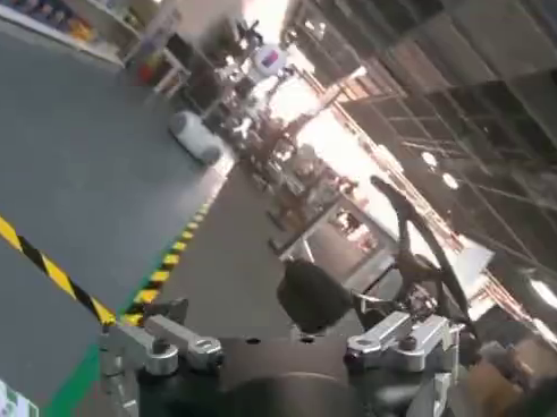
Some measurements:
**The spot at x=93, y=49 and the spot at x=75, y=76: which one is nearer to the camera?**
spot at x=75, y=76

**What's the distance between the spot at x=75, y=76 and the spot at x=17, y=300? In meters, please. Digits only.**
1.93

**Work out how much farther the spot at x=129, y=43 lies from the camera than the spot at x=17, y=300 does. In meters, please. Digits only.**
2.66

